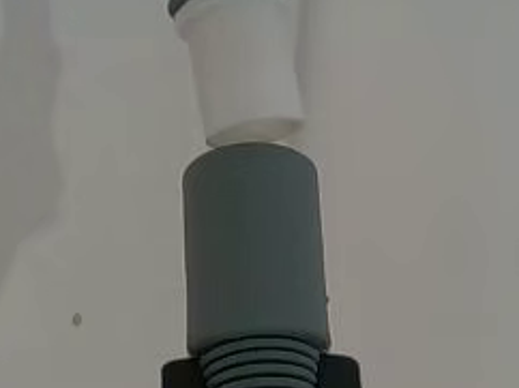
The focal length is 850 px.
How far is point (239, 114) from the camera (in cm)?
17.9
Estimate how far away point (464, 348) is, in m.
0.42
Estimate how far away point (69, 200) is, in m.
0.31
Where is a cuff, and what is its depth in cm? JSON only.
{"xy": [256, 249], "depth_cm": 17.0}
